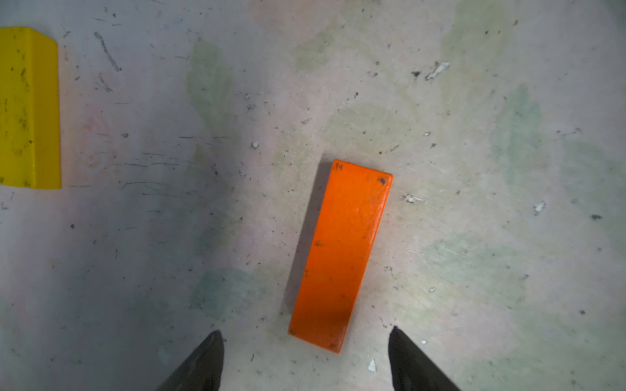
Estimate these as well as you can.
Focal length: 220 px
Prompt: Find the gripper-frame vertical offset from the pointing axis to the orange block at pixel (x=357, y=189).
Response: You'd move 5.0 cm up.

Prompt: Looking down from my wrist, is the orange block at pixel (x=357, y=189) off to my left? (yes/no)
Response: No.

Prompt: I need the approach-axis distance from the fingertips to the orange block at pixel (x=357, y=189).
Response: About 3.2 cm along the axis.

